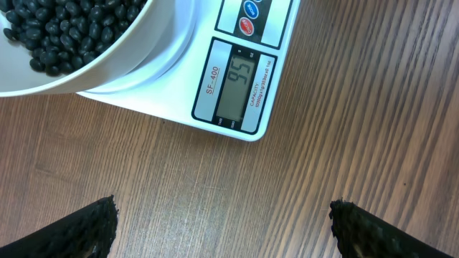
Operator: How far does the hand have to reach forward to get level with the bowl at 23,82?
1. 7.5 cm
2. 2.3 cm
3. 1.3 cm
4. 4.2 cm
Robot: 1.
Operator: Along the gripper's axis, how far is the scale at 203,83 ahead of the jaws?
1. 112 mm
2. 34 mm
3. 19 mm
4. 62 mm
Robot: 1.
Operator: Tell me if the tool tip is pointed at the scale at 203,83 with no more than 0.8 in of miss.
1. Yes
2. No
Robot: 2.
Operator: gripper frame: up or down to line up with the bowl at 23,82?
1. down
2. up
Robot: 2.
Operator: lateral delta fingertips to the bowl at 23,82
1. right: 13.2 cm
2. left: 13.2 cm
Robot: 2.
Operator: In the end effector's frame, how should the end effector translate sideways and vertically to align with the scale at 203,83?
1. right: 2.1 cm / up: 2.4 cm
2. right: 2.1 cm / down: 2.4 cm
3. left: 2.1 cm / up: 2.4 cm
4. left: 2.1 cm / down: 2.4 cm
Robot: 3.
